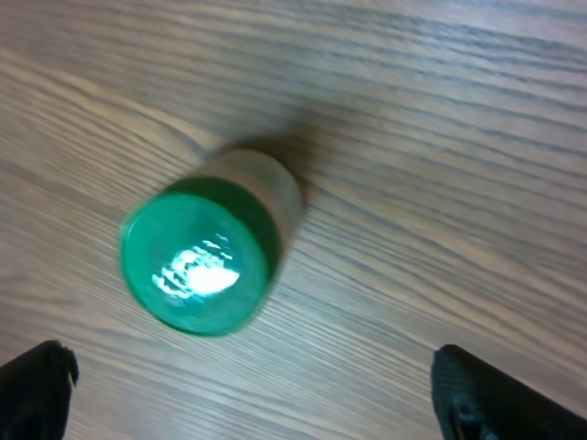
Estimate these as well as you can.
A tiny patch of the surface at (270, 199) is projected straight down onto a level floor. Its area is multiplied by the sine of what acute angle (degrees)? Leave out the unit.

2

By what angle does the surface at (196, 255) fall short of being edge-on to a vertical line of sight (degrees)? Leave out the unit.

82

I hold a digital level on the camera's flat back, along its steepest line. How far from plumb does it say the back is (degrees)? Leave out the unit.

66

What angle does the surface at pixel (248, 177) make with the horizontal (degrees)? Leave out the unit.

88

